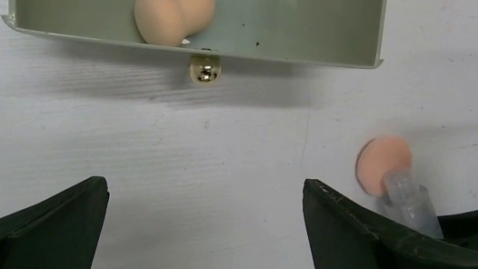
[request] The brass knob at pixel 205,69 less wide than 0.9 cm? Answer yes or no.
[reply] no
